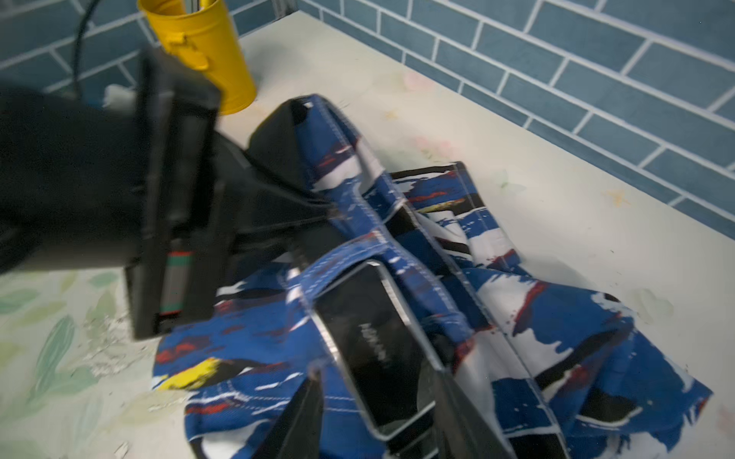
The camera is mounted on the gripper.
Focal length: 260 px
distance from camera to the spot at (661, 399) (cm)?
16.6 centimetres
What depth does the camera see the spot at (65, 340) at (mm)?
237 millimetres
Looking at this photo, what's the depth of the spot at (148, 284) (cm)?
9.4 centimetres
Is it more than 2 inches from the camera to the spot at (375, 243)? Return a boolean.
true
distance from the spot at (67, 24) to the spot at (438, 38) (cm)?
54.8 centimetres
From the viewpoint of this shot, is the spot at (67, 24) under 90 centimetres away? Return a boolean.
true
